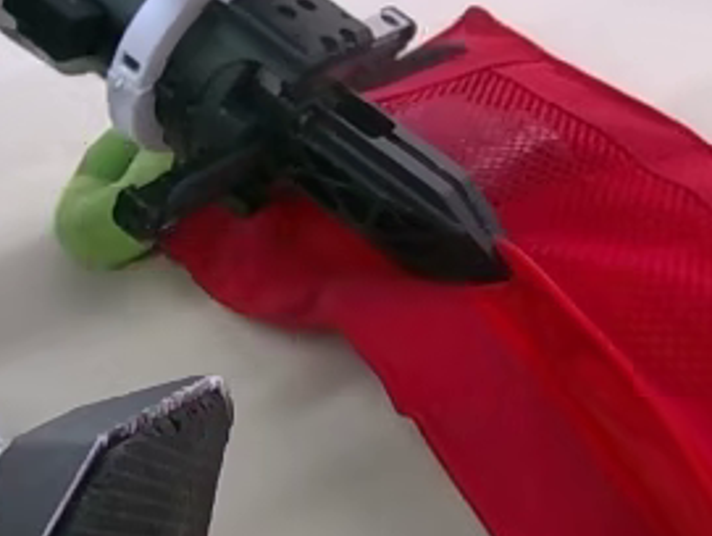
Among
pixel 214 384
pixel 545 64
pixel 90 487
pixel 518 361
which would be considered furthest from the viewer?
pixel 545 64

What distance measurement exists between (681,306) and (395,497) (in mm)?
98

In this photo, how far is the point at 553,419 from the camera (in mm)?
274

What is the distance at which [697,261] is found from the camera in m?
0.30

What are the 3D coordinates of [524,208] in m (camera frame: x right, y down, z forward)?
(0.056, -0.020, 0.341)

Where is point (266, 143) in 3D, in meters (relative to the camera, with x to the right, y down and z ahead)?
(-0.026, -0.037, 0.320)

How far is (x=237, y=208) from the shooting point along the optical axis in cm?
36.2

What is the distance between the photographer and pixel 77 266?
0.39 meters

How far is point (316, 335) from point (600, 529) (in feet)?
0.40

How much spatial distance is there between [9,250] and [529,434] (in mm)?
224

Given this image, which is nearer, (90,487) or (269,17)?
(90,487)

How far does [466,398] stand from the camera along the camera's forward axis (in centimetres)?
29.0

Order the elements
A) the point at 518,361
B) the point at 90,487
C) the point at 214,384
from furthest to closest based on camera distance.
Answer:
the point at 518,361 > the point at 214,384 > the point at 90,487

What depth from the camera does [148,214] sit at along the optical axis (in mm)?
337

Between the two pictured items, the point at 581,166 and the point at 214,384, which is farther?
the point at 581,166

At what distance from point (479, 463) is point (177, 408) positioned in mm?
193

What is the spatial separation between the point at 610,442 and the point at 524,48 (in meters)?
0.23

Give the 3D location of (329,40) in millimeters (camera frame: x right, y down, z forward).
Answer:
(-7, -68, 322)

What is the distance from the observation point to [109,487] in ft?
0.25

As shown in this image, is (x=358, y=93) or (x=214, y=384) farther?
(x=358, y=93)

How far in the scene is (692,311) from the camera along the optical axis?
0.936ft

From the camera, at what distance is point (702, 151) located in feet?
1.19

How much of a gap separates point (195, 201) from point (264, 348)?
0.166 ft
